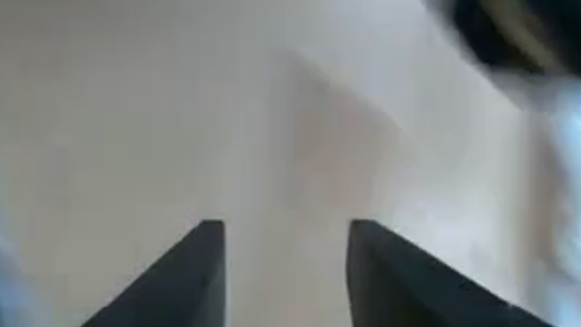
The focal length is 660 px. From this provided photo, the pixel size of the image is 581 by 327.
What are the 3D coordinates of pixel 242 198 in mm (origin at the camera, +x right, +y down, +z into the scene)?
(-12, 9, 167)

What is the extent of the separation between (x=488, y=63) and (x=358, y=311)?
83 millimetres

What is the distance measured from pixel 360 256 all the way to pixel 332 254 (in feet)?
0.290

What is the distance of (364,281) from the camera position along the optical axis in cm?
9.3

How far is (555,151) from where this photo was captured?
27.3cm

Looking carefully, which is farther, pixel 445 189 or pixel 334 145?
pixel 445 189

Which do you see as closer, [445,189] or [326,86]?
[326,86]

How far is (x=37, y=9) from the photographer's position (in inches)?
5.58

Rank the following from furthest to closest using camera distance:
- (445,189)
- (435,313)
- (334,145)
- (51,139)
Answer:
1. (445,189)
2. (334,145)
3. (51,139)
4. (435,313)

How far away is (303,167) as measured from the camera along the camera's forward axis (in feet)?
0.601

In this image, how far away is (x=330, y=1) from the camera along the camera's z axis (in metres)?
0.206

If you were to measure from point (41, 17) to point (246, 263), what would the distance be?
0.249 ft

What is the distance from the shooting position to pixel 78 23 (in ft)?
0.485

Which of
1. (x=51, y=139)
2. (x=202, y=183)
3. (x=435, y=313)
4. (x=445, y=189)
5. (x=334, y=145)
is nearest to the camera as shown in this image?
(x=435, y=313)

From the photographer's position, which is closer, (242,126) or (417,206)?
(242,126)

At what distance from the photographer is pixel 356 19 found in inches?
8.39

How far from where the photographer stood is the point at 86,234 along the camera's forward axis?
13.9 cm

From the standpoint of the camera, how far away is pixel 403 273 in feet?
0.273

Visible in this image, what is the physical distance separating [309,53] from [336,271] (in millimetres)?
63

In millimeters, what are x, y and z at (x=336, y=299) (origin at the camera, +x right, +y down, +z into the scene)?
(12, 36, 180)

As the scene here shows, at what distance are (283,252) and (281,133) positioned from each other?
0.033 m

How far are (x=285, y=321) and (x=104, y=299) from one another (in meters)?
0.049

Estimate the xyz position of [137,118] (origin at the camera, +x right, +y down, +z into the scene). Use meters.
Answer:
(-0.036, -0.011, 0.153)
